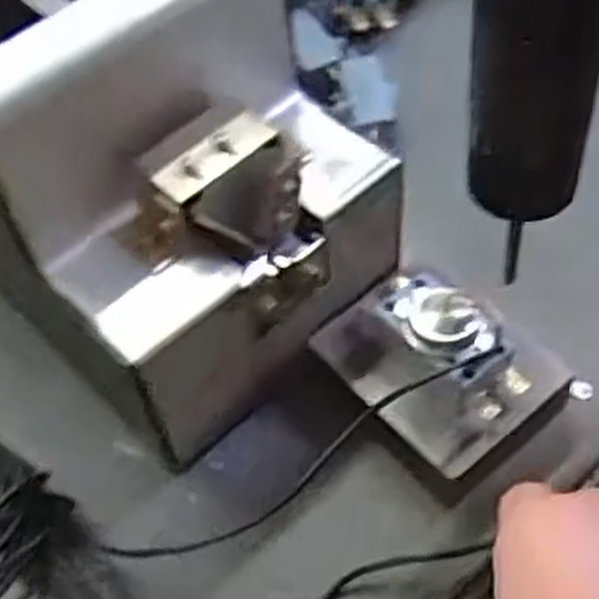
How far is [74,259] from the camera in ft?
0.99

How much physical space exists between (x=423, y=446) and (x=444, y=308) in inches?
1.96

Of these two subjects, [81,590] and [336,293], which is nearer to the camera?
[81,590]

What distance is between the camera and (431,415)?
1.053ft

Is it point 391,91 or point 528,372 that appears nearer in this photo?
point 528,372

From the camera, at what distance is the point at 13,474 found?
1.063 ft

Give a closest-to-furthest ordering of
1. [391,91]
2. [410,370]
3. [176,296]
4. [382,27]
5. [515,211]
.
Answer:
[515,211] → [176,296] → [410,370] → [391,91] → [382,27]

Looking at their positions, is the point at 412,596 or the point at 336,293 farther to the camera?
the point at 336,293

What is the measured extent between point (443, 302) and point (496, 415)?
0.148ft

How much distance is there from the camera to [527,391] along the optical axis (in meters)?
0.32

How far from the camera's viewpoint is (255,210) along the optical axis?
0.33 meters

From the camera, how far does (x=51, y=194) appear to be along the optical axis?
0.29m

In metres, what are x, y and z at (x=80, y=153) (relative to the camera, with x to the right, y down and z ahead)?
(-0.073, -0.048, 0.296)

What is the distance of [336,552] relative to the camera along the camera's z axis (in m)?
0.32

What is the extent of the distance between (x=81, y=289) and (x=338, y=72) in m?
0.20

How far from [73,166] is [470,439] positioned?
0.17m

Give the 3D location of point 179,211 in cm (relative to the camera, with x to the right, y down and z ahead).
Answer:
(-3.9, -2.8, 29.1)

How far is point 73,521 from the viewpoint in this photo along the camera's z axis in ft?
1.09

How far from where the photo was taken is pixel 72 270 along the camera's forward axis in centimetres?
30.1

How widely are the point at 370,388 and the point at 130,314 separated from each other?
0.10 m

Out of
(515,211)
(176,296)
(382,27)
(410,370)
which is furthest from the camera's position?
(382,27)

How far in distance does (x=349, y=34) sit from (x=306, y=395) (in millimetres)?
215

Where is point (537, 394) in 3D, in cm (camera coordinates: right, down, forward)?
(8.7, 3.5, 32.5)
